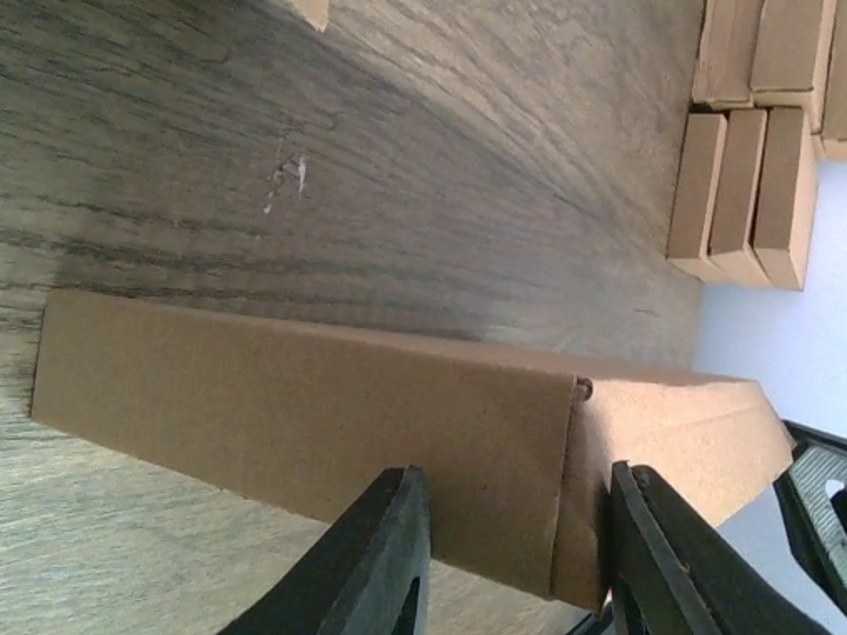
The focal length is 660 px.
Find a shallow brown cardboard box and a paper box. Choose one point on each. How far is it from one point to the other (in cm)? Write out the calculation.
Shallow brown cardboard box: at (285, 414), depth ~ 11.5 cm
Paper box: at (791, 169), depth ~ 57.9 cm
Difference in the image plane ~ 30.9 cm
Depth difference = 57.9 - 11.5 = 46.4 cm
Distance = sqrt(difference in the image plane**2 + depth difference**2) = sqrt(30.9**2 + 46.4**2) = 55.7 cm
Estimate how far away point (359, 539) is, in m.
0.07
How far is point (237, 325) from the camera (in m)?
0.12
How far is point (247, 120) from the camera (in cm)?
19.0
